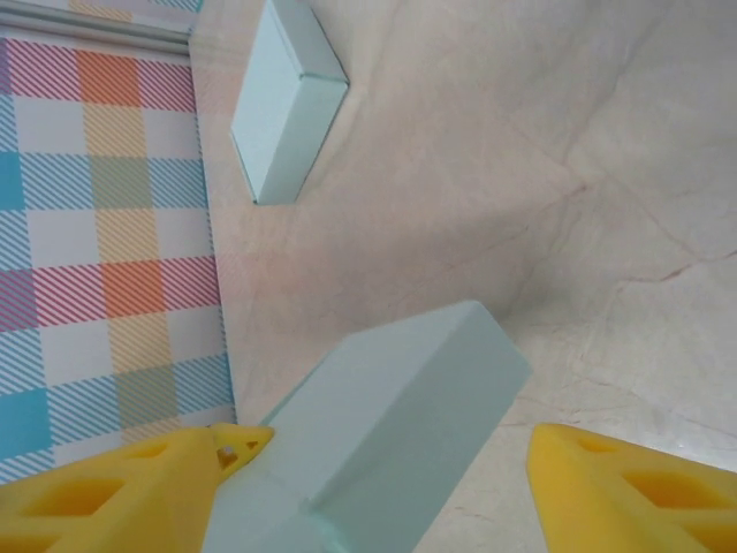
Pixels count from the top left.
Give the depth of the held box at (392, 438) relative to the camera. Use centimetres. Somewhere near 15.5 centimetres.
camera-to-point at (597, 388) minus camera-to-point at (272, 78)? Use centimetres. Estimated -16.8 centimetres.
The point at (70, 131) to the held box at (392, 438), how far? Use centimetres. Somewhere around 77.3 centimetres.
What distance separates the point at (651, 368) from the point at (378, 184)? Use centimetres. Approximately 21.7 centimetres.
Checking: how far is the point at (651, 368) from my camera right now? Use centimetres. It's about 19.2 centimetres away.
